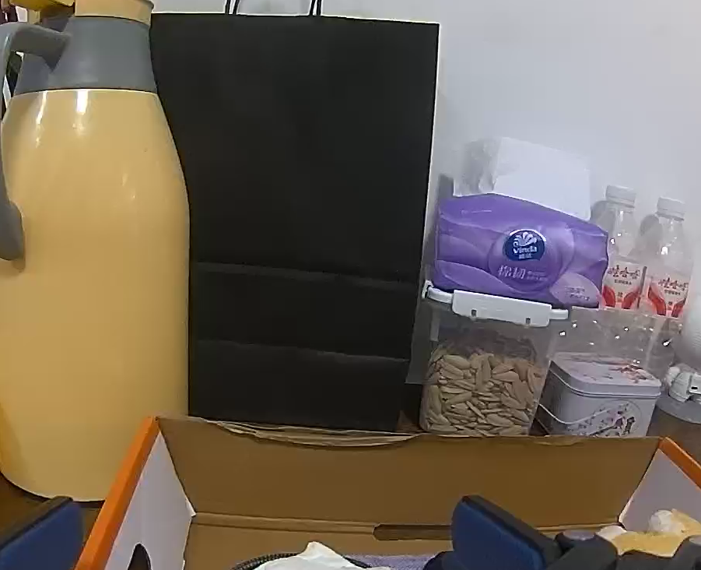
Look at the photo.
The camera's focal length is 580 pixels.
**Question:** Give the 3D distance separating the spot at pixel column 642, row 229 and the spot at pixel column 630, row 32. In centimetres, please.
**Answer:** 21.2 centimetres

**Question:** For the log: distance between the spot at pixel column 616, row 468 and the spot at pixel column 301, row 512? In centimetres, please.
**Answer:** 20.7 centimetres

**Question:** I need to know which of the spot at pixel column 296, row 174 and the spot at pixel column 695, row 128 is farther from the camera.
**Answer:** the spot at pixel column 695, row 128

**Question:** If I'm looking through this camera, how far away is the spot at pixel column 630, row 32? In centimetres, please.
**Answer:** 53.1 centimetres

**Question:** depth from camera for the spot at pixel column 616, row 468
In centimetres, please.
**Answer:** 34.0 centimetres

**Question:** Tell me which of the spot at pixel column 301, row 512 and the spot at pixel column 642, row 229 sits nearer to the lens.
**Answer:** the spot at pixel column 301, row 512

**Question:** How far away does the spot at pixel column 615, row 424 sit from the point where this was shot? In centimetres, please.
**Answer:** 47.5 centimetres

